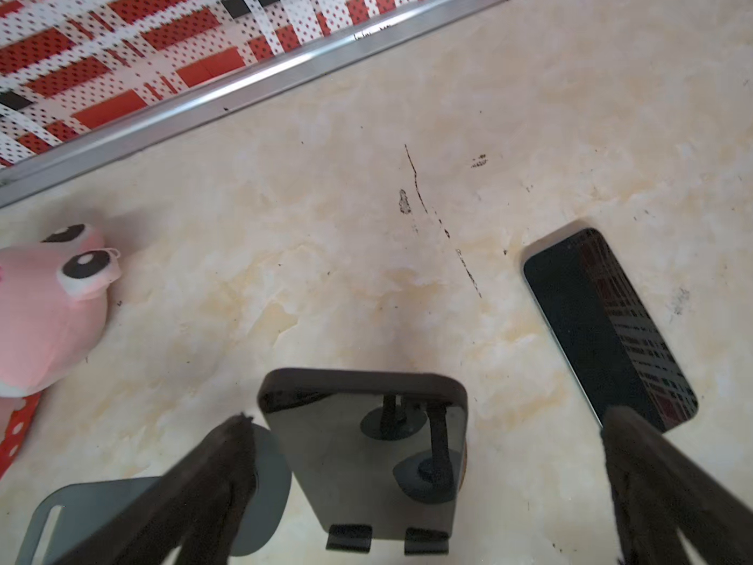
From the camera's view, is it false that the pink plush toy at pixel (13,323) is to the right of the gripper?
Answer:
Yes
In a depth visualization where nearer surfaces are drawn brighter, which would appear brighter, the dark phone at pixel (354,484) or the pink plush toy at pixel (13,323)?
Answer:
The dark phone
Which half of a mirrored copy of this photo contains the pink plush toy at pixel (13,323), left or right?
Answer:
Right
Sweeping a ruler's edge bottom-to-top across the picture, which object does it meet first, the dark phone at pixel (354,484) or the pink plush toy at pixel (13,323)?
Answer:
The dark phone
